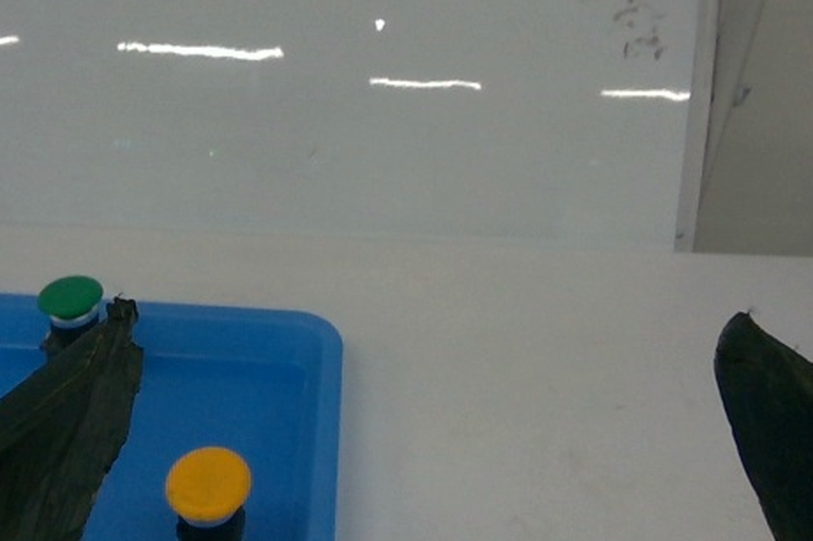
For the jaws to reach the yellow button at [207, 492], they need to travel 8 cm left, 21 cm down and 13 cm forward.
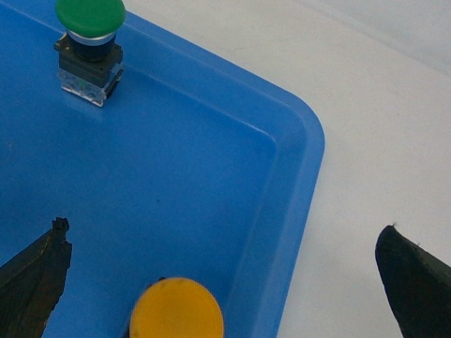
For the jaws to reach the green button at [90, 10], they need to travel 7 cm left, 4 cm up and 14 cm forward.
